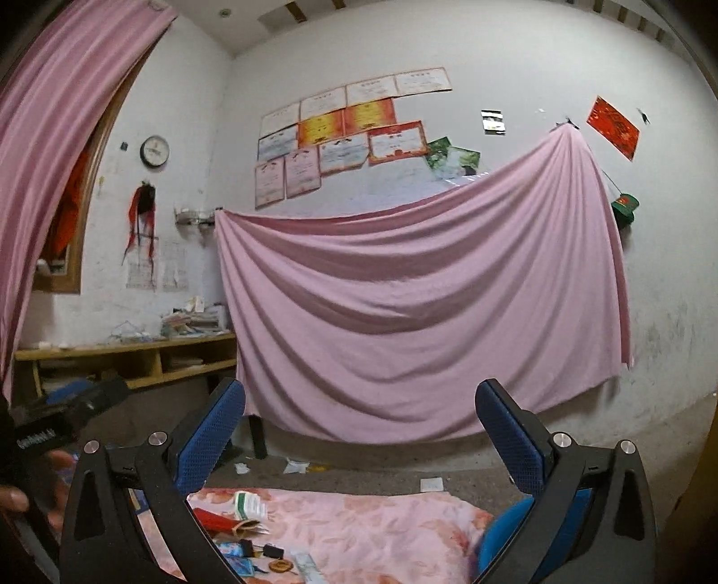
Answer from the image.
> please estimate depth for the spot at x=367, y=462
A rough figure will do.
113 cm
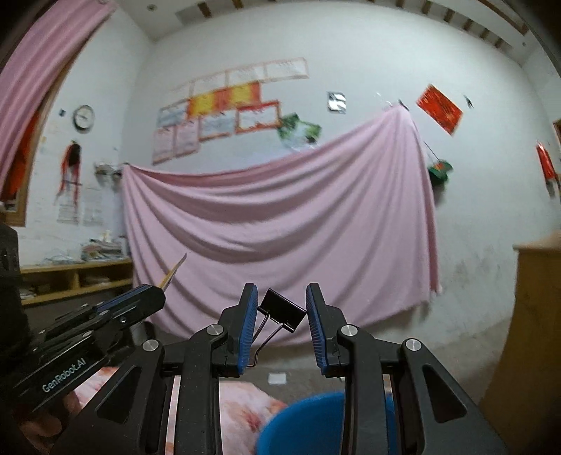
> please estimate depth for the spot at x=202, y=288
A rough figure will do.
108 cm
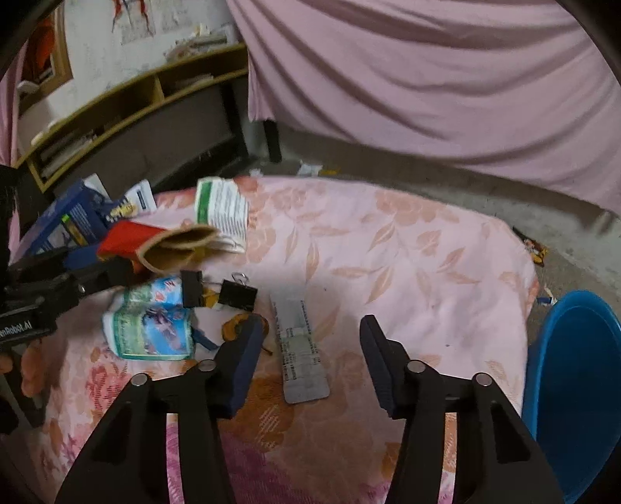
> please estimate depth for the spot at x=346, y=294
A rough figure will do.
16 cm
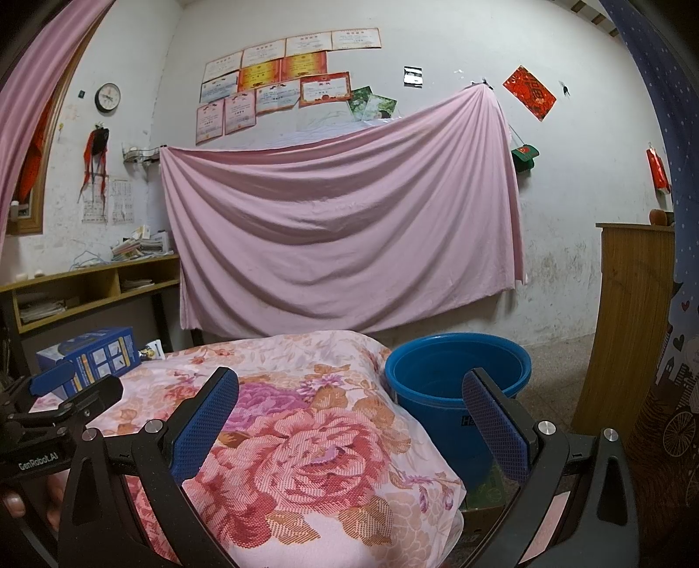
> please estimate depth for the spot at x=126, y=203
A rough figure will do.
112 cm
